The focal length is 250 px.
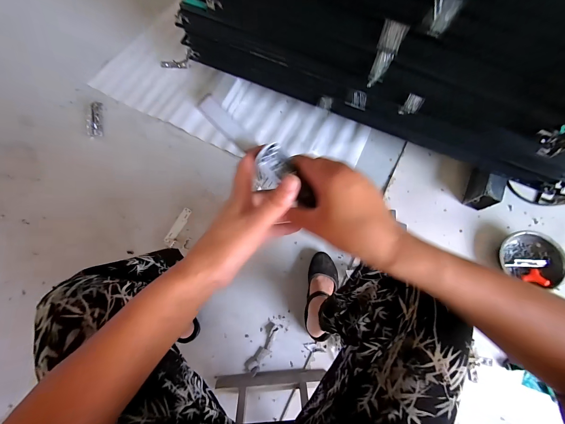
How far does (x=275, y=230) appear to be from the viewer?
25.9 cm

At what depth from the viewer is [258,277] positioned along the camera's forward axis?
0.776 meters

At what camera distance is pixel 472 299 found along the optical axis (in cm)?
20.4

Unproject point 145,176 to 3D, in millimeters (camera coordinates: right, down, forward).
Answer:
(-518, -134, 927)

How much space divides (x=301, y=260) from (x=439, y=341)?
52.3 cm

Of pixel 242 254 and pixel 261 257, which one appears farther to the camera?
pixel 261 257

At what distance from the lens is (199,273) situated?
198 millimetres

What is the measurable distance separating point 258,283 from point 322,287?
0.201m

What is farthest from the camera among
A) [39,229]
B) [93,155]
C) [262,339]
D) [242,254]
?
[93,155]

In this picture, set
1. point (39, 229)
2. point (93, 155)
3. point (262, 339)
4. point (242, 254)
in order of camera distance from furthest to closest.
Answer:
point (93, 155), point (39, 229), point (262, 339), point (242, 254)

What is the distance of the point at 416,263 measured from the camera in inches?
8.17

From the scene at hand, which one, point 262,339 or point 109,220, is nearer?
point 262,339

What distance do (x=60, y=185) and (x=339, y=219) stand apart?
3.650 feet

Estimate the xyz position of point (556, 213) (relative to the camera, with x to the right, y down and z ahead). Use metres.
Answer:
(0.963, 0.005, 0.864)

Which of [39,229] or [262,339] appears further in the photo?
[39,229]

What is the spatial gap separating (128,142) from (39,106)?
1.360ft

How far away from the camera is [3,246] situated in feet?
2.687

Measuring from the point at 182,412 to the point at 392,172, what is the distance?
90.4 centimetres

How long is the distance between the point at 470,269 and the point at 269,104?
37.03 inches

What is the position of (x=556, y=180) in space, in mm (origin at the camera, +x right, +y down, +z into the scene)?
(814, -94, 731)

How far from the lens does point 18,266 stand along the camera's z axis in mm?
791

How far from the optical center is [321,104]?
0.851m

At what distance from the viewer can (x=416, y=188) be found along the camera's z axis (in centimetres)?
89.7
